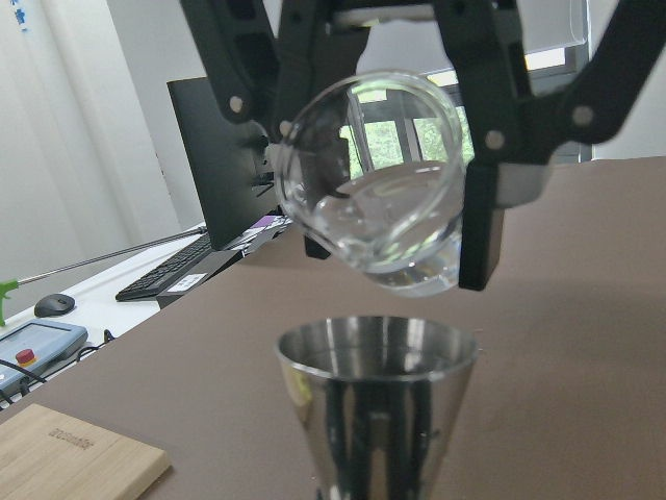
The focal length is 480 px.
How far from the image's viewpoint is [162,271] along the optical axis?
4.069 ft

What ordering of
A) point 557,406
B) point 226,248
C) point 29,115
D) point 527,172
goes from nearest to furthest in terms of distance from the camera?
1. point 527,172
2. point 557,406
3. point 226,248
4. point 29,115

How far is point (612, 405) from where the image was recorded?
1.302ft

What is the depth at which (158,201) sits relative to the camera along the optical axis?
95.00 inches

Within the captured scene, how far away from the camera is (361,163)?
0.134 meters

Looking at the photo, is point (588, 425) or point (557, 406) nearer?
point (588, 425)

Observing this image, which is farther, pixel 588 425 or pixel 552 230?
pixel 552 230

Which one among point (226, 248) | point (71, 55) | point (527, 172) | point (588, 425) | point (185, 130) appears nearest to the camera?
point (527, 172)

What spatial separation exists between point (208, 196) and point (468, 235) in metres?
0.843

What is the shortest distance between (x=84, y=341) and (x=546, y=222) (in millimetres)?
899

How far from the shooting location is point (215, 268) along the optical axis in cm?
105.4

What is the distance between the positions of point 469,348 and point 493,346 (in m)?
0.391

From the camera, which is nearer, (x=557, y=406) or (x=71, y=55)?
(x=557, y=406)

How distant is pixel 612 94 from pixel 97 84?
2574 mm

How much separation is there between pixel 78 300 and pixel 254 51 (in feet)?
4.138

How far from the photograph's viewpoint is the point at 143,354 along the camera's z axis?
0.660m

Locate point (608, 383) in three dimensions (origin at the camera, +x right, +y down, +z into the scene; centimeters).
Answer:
(24.0, 11.4, 42.1)

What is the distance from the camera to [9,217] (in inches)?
93.69

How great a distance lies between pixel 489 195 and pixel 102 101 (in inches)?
100.30

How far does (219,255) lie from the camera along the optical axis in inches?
44.66

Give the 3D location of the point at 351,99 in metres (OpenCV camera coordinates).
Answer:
(0.005, -0.041, 0.131)

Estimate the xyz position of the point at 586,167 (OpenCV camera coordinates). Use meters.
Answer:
(0.552, -0.187, 1.055)

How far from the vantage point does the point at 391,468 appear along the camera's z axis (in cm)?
11.5
